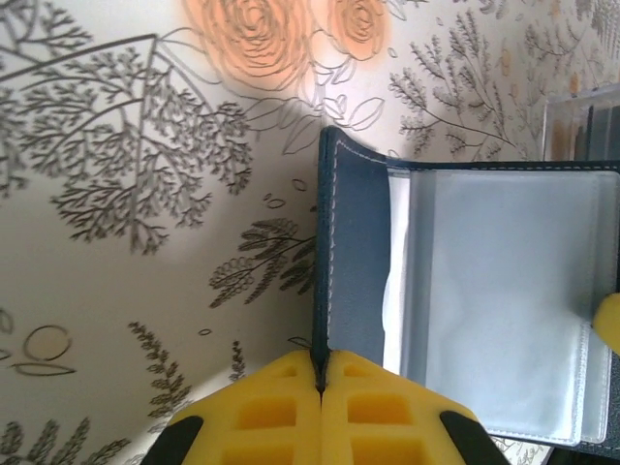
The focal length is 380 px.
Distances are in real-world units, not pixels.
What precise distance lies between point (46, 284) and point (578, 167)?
0.153 meters

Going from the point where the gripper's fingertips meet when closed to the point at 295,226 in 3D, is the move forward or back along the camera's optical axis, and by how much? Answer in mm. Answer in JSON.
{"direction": "forward", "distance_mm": 20}

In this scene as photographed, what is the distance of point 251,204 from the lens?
0.102 m

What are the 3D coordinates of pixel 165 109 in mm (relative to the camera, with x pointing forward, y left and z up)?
(85, 34, 28)

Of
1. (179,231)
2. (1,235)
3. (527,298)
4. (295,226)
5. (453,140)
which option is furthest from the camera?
(453,140)

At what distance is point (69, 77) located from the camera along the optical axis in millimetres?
72

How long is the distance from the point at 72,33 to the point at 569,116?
11.25 inches

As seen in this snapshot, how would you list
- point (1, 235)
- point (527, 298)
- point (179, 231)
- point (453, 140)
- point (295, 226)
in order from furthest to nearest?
point (453, 140) > point (527, 298) > point (295, 226) > point (179, 231) > point (1, 235)

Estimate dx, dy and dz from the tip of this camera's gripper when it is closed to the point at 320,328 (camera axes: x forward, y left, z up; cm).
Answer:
(0.0, 0.0, 1.1)

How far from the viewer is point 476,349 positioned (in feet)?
0.458

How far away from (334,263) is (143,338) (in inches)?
1.97

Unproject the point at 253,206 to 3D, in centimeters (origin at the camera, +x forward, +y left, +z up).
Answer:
(10.3, 1.6, 0.7)

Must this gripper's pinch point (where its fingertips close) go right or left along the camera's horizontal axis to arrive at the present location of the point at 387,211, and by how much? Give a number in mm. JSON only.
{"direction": "right", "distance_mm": 25}

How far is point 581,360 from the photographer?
0.130 meters

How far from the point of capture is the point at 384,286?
13.6cm

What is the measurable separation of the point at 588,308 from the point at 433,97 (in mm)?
98

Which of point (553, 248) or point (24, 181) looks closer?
point (24, 181)

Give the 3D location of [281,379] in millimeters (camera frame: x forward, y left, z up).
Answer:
(76, 6, -30)

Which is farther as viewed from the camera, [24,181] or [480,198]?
[480,198]

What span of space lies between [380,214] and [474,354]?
64 millimetres

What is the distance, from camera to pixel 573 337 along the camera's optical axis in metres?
0.130

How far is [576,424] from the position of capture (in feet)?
0.438

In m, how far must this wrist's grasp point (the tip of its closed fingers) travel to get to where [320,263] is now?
0.027

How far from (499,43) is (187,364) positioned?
211 millimetres

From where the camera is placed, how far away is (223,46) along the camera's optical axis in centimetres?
9.3

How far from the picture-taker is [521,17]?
0.212 metres

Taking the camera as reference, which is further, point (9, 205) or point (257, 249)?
point (257, 249)
